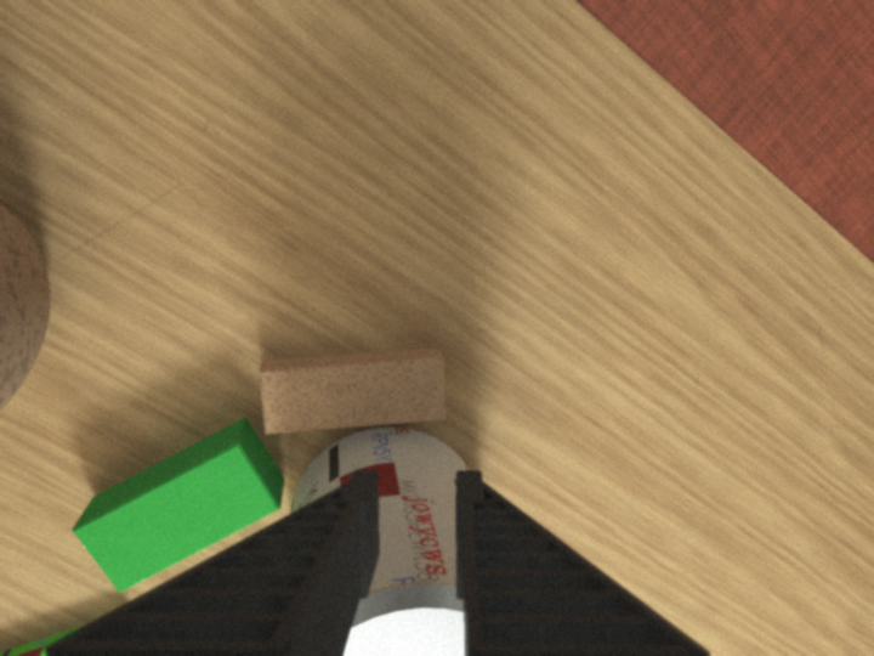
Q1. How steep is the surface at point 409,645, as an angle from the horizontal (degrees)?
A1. approx. 0°

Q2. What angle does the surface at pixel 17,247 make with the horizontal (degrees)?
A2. approx. 82°

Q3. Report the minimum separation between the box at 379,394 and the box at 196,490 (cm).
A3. approx. 0.6 cm

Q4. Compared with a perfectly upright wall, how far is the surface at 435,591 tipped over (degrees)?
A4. approx. 43°

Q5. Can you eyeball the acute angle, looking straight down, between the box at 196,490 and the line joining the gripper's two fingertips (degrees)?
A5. approx. 26°

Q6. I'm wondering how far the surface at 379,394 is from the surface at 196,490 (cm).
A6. approx. 7.1 cm

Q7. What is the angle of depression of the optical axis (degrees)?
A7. approx. 73°

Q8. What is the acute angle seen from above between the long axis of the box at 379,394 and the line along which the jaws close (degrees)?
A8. approx. 1°

